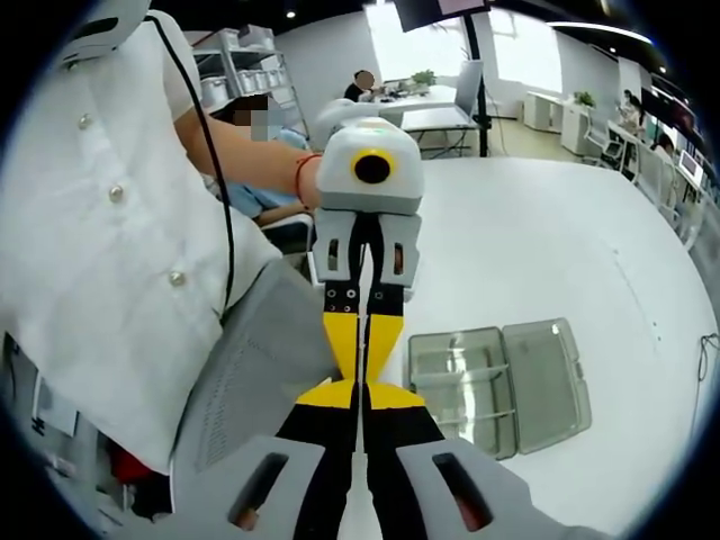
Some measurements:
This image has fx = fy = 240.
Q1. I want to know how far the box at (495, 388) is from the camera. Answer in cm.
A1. 23.8 centimeters

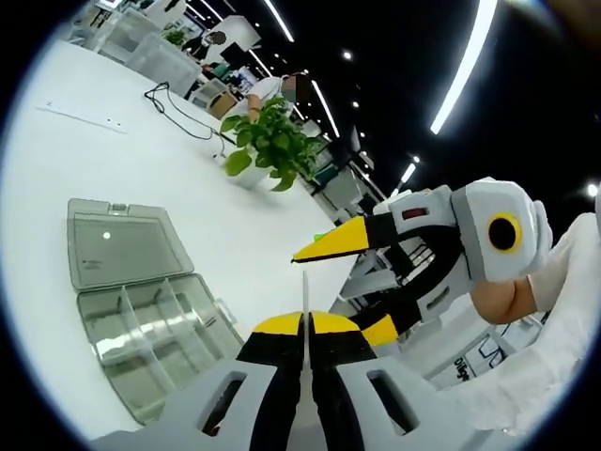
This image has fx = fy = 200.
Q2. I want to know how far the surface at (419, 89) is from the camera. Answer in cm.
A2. 223.7 centimeters

